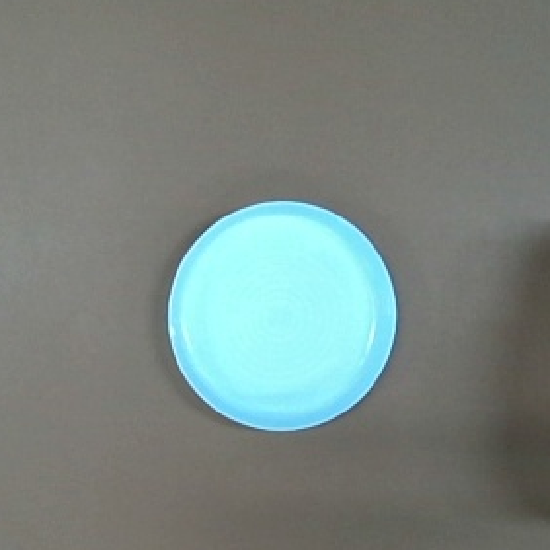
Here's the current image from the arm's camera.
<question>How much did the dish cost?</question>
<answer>Can't tell from the photo</answer>
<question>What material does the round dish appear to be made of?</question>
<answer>Glazed ceramic or plastic</answer>
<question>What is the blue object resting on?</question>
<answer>The blue plate is on a plain grey-brown surface.</answer>
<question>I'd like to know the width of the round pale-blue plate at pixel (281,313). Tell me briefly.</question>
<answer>Width-wise, the round pale-blue plate at pixel (281,313) comes in at 188 mm.</answer>
